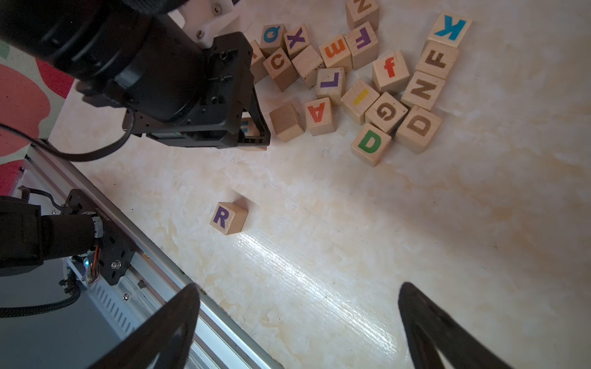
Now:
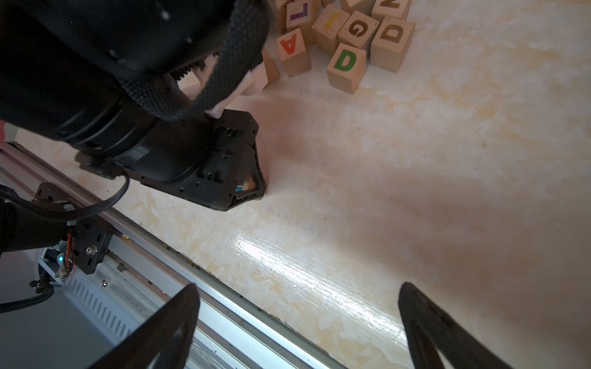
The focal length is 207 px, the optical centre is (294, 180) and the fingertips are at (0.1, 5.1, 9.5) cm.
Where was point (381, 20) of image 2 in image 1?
[410, 108]
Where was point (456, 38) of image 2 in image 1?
[482, 131]
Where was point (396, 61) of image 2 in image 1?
[419, 149]
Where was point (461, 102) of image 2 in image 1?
[479, 199]
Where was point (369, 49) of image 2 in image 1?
[394, 136]
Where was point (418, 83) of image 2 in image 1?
[439, 169]
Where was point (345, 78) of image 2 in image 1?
[367, 158]
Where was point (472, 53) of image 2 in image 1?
[497, 151]
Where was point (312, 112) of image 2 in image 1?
[332, 175]
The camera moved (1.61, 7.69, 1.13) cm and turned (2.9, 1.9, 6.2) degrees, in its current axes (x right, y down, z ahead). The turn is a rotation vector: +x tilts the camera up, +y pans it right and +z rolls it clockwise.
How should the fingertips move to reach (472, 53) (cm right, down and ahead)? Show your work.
Match in image 1: (497, 151)
Lens distortion: small, but non-square pixels can throw off triangulation
Depth by eye ≈ 19.9 cm
Right of the camera ≈ 17.1 cm
Down from the camera ≈ -11.4 cm
Offset = (right, down, depth) - fingertips = (17.1, -11.4, 19.9) - (0.1, 5.1, 9.5) = (17.0, -16.5, 10.4) cm
Would the fingertips close on that exact spot? no
